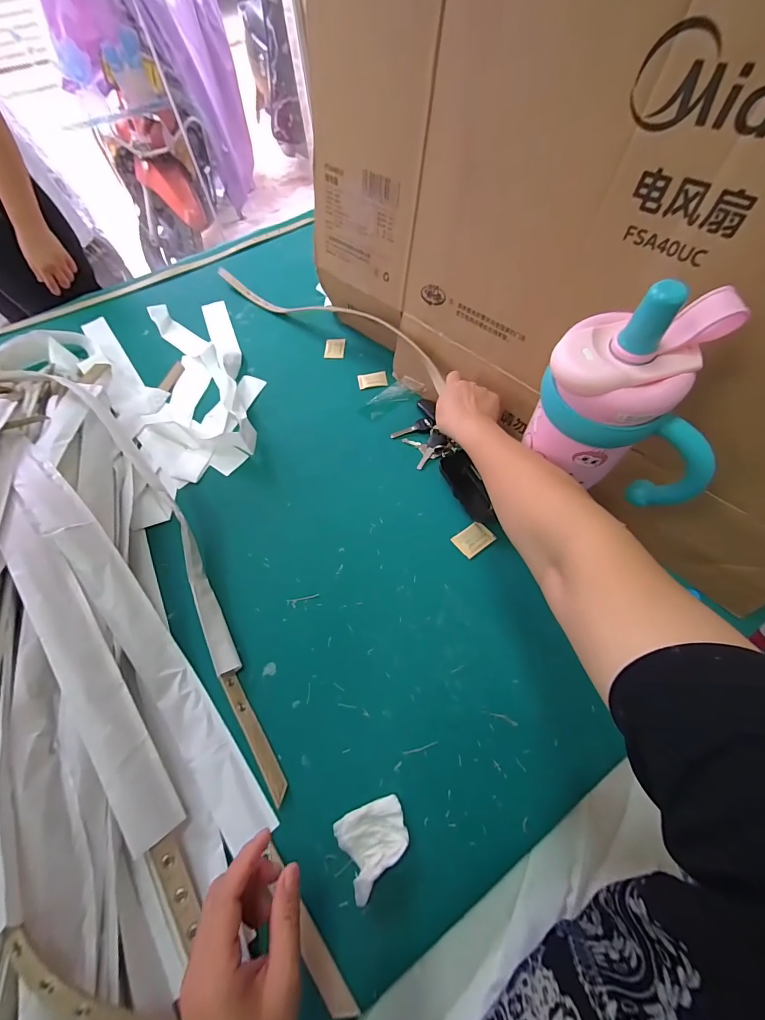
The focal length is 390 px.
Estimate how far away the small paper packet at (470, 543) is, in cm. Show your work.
Opposite edges: (459, 551), (488, 529)
Real span: about 4.7 cm
Span in the image = sqrt((488 - 459)^2 + (551 - 529)^2) = 36 px
Depth = focal length * real span / span in the image = 390 * 4.7 / 36 = 50.9 cm
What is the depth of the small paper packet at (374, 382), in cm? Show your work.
Opposite edges: (357, 383), (387, 378)
Real span: about 5.2 cm
Span in the image = sqrt((387 - 357)^2 + (383 - 378)^2) = 30 px
Depth = focal length * real span / span in the image = 390 * 5.2 / 30 = 67.6 cm
